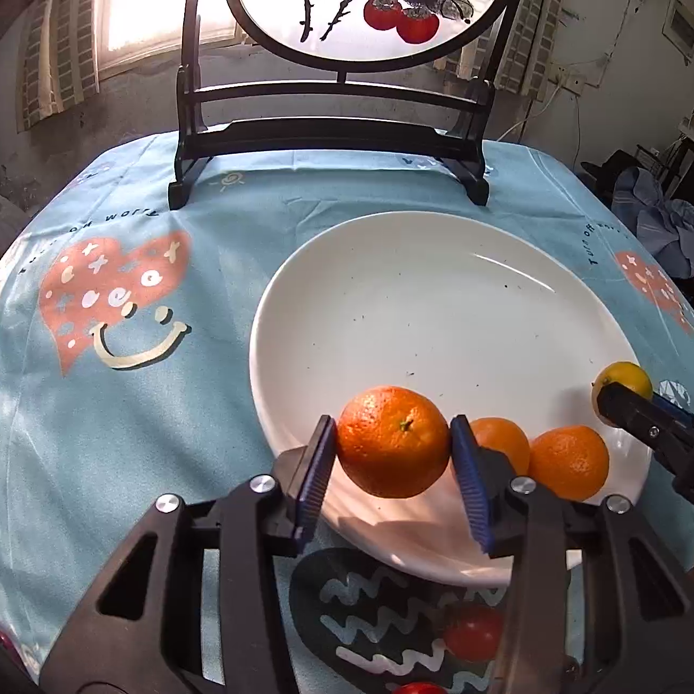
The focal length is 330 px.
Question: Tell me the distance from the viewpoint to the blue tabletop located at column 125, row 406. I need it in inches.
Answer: 5.5 in

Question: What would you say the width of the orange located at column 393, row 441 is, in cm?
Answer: 3.9 cm

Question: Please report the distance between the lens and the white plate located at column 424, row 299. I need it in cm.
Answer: 22.9 cm

